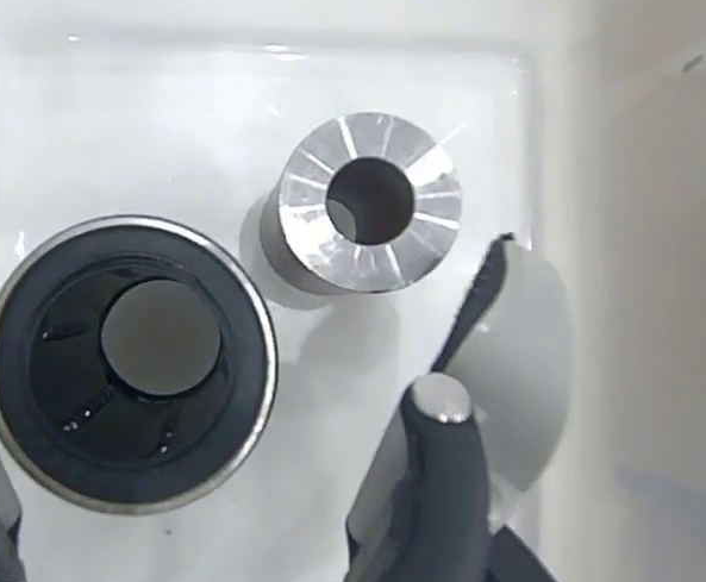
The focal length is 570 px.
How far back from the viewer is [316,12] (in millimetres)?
160

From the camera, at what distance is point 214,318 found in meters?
0.10

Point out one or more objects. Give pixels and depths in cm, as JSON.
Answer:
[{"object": "black ringed cylinder", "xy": [66, 379], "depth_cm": 9.7}, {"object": "silver slotted sleeve", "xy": [307, 213], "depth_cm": 11.9}]

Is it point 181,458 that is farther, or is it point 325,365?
point 325,365

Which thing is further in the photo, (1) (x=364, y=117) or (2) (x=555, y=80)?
(2) (x=555, y=80)

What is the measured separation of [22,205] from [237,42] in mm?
81

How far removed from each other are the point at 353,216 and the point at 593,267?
7.4cm

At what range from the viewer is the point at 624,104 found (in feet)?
0.50

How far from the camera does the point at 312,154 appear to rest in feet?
0.39

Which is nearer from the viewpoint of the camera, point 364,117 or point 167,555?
point 364,117

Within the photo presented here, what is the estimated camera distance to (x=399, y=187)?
124 millimetres

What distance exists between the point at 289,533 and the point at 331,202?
3.91 inches

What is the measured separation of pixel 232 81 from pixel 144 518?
13.1cm

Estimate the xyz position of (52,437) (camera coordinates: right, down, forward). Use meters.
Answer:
(-0.051, 0.026, 0.091)

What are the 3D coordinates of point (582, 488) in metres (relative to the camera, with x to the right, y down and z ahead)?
(0.061, 0.053, 0.172)

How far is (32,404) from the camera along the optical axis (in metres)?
0.09

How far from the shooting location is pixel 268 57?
166 millimetres

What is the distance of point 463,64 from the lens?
18.0 cm
